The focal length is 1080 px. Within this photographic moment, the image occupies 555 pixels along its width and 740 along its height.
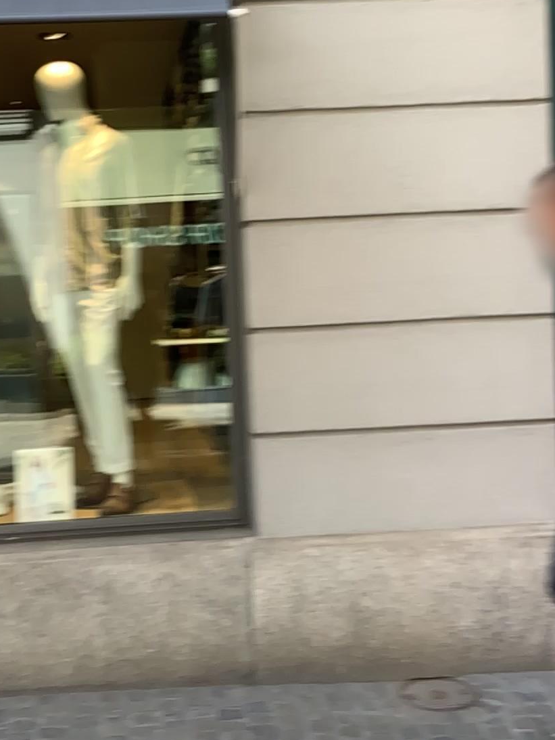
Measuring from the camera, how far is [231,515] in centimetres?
420

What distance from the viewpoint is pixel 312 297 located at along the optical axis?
4.09 meters

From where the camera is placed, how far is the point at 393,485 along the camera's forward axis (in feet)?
13.7

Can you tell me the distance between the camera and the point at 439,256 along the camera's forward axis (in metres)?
4.13

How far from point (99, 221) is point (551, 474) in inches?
82.3

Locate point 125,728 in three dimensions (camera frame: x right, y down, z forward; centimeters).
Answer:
(-52, 123, 375)

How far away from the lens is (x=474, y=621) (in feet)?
13.9

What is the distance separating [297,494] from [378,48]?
171 centimetres

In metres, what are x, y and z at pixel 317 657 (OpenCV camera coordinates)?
(0.15, 1.10, 4.19)

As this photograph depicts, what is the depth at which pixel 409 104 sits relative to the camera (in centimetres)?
406

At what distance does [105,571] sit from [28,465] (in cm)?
63

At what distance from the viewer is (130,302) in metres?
4.41

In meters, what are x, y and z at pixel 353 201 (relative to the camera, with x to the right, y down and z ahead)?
(0.28, -0.64, 4.07)

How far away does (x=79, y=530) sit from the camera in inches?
162

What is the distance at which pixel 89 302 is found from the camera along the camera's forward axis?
447 centimetres
